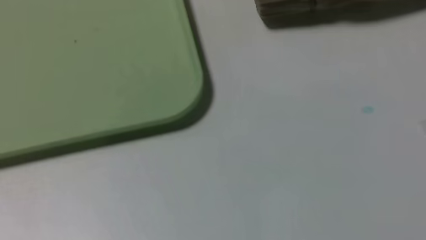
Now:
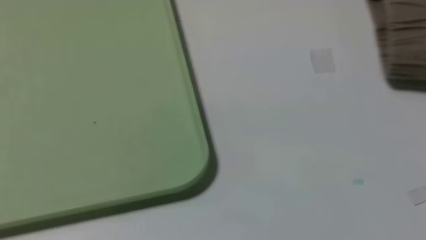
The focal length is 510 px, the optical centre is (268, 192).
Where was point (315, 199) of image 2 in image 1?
[319, 129]
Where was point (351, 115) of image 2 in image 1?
[361, 33]
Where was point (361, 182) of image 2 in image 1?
[370, 111]
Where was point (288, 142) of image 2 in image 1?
[291, 65]
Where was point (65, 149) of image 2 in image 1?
[46, 72]
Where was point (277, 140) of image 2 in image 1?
[279, 62]
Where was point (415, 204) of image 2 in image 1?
out of view
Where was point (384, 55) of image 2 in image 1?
out of view
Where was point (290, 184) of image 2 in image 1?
[293, 112]
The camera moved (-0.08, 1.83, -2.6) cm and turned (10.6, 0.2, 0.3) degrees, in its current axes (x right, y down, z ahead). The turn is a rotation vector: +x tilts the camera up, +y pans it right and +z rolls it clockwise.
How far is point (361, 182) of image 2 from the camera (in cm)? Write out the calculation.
Match in image 1: (370, 111)
Lens distortion: small
With the camera's turn undone = (370, 111) rotated by (-10.6, -0.2, -0.3) degrees = (367, 206)
Disparity in y = 206 - 182 = 24 px
Pixels from centre = 206 - 192 = 14 px
Depth = (focal length × move down - pixels from centre × move ahead) / disparity = (510 × 1.83 - 14 × (-2.6)) / 24 = (933.3 - (-36.4)) / 24 = 969.7 / 24 = 40.4 cm
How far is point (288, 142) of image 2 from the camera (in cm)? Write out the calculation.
Match in image 1: (291, 65)
Lens distortion: small
With the camera's turn undone = (291, 65) rotated by (-10.6, -0.2, -0.3) degrees = (288, 162)
Disparity in y = 162 - 142 = 20 px
Pixels from centre = 162 - 192 = -30 px
Depth = (focal length × move down - pixels from centre × move ahead) / disparity = (510 × 1.83 - (-30) × (-2.6)) / 20 = (933.3 - 78) / 20 = 855.3 / 20 = 42.8 cm
